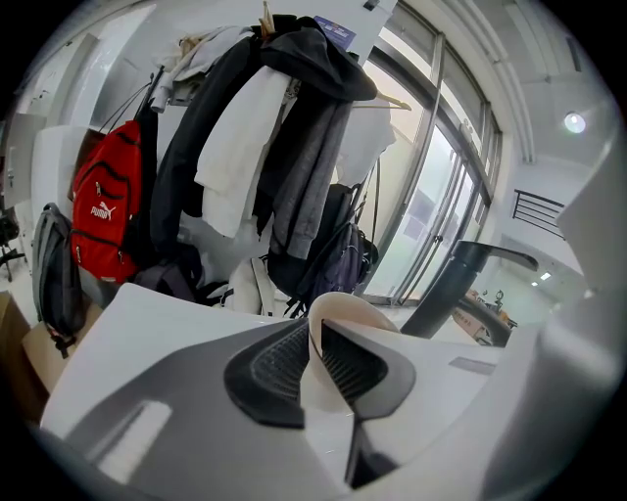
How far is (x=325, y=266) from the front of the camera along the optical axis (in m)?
0.554

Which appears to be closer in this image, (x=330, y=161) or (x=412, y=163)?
(x=330, y=161)

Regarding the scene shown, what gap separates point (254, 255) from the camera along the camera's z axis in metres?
0.771

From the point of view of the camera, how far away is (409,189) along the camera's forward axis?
1237 mm

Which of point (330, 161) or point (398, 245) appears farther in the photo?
point (398, 245)

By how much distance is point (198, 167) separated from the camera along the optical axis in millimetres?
261

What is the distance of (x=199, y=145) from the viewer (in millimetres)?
266

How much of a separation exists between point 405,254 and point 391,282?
41.0 centimetres

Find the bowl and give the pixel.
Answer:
(343, 314)

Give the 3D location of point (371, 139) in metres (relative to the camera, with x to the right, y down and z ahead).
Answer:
(0.253, -0.453, 0.504)

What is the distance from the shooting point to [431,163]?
1.271 meters

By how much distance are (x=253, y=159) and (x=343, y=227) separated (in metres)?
0.412

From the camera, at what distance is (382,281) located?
173.1cm

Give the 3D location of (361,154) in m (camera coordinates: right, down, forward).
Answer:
(0.207, -0.388, 0.530)

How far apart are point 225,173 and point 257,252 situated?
1.762ft

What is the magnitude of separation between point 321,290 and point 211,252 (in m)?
0.616

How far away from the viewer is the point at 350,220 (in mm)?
647

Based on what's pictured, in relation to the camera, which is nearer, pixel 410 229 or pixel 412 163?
pixel 412 163
